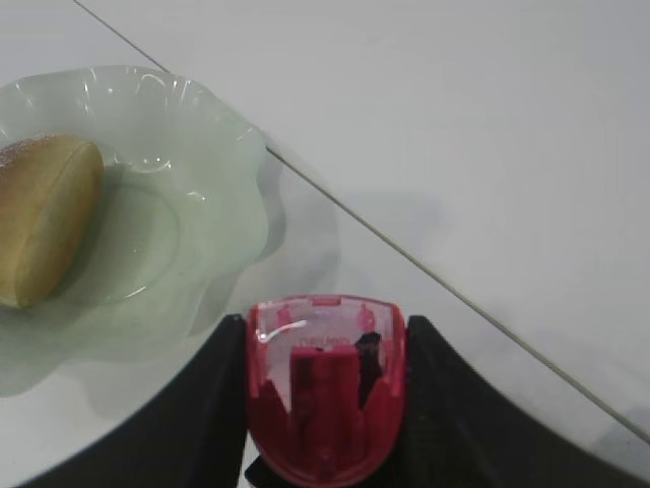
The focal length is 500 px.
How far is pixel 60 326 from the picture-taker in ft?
0.974

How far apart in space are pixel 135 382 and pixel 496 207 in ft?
0.858

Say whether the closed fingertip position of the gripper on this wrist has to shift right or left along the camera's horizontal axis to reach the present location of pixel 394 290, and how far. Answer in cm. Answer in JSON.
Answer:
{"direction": "right", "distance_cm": 4.5}

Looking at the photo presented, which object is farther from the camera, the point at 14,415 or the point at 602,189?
the point at 602,189

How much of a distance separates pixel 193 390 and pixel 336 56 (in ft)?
1.324

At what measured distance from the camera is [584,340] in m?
0.306

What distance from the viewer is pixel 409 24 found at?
47.0 cm

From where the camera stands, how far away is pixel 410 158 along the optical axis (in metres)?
0.382

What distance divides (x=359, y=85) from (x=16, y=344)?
1.013 ft

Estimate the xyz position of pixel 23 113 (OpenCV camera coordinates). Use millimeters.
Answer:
(-201, -74, 334)

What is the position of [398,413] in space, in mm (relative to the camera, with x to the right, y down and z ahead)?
(16, 43, 113)

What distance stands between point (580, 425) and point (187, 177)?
11.40 inches

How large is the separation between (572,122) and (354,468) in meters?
0.376

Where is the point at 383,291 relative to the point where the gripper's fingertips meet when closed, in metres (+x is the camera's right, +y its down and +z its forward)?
(0.038, 0.017, 0.199)

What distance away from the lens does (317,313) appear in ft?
0.392

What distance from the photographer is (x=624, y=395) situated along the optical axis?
11.35 inches

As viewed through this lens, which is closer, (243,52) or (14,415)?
(14,415)

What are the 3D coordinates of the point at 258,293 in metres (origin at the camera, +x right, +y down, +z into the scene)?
(-0.043, 0.043, 0.317)

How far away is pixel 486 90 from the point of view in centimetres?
42.4

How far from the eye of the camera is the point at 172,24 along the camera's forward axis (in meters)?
0.463

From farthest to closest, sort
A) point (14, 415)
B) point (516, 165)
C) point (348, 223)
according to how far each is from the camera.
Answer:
point (516, 165) → point (348, 223) → point (14, 415)

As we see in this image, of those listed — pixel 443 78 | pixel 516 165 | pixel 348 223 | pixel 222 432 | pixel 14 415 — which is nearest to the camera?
pixel 222 432

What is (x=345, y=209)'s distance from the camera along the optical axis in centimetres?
35.5

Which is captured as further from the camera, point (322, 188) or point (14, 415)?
point (322, 188)

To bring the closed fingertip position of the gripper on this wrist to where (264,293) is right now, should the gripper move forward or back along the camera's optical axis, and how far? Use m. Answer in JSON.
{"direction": "forward", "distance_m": 0.196}

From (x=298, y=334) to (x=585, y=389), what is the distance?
0.244m

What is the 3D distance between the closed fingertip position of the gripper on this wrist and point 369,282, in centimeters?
20.5
